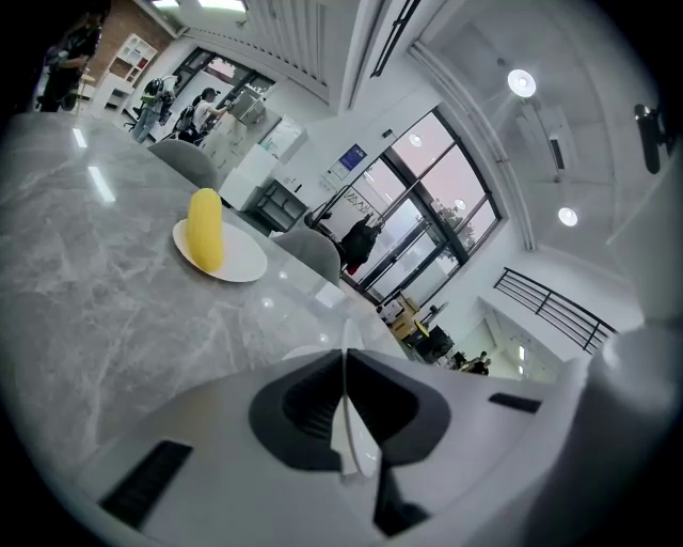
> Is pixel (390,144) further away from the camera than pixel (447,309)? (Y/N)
N
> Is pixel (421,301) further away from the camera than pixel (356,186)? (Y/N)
Y
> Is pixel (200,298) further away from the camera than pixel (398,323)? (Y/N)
N
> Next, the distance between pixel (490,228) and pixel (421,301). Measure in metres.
roughly 3.06 metres
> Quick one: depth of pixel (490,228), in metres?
roughly 3.65 metres
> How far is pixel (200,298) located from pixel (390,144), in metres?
roughly 3.53 metres
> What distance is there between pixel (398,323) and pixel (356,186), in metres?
roughly 2.92 metres
